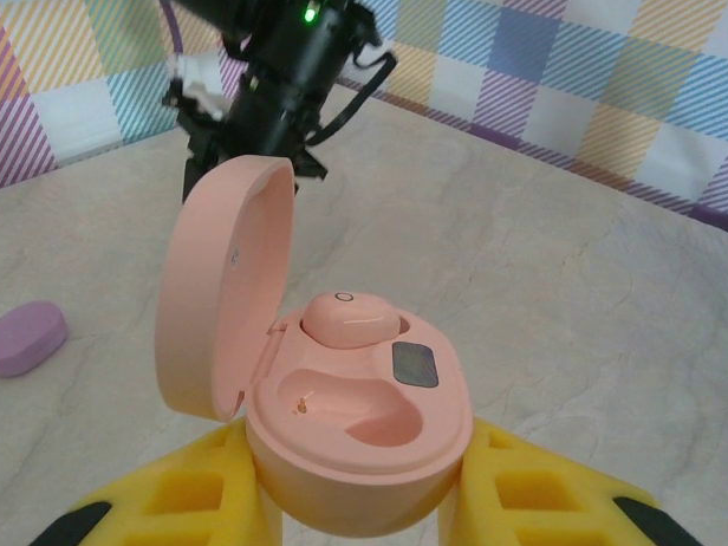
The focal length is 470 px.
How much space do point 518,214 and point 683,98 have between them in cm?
28.3

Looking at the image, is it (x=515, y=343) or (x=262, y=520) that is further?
(x=515, y=343)

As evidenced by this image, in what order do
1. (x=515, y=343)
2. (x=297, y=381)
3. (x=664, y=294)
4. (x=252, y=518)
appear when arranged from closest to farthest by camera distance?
(x=252, y=518), (x=297, y=381), (x=515, y=343), (x=664, y=294)

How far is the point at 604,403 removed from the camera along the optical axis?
36.3cm

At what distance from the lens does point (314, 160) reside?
365mm

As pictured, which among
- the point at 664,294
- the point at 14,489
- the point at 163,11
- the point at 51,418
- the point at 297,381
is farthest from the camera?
the point at 163,11

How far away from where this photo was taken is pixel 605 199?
607 mm

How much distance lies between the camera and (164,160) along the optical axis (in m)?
0.572

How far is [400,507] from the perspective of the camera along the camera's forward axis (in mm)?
67

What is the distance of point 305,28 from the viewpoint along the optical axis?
0.915 ft

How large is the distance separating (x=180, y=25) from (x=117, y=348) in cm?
46.4

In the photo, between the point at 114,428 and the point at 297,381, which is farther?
the point at 114,428

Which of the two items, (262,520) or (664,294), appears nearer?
(262,520)

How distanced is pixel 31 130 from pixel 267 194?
22.24 inches

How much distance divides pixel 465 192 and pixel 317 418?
539mm

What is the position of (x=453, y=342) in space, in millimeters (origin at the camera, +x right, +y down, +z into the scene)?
(76, 59, 395)

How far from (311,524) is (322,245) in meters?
0.413

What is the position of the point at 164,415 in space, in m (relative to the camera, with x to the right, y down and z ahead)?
(-0.138, 0.099, 0.317)

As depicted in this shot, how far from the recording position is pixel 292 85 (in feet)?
0.970

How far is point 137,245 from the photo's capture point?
0.448 m

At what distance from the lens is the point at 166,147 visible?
1.962 feet

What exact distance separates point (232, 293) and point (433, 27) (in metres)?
0.791

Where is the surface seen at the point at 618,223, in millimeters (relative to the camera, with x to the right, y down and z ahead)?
(308, -59, 564)
